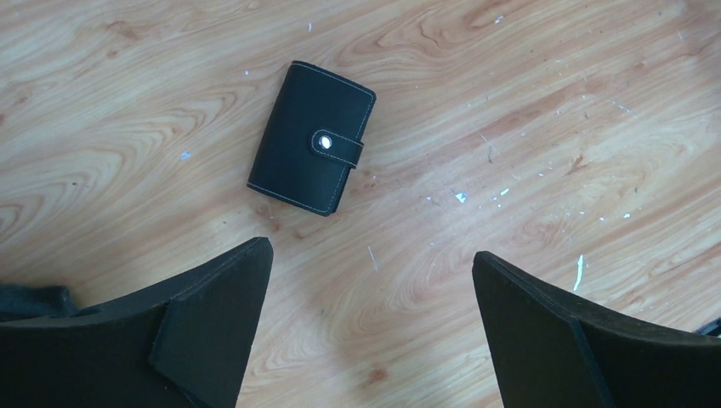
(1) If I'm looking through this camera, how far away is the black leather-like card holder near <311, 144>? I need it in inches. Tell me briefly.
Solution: The camera is separated from the black leather-like card holder near <311, 144> by 10.7 inches.
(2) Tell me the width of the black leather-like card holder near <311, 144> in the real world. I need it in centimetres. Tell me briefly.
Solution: The black leather-like card holder near <311, 144> is roughly 7.5 centimetres across.
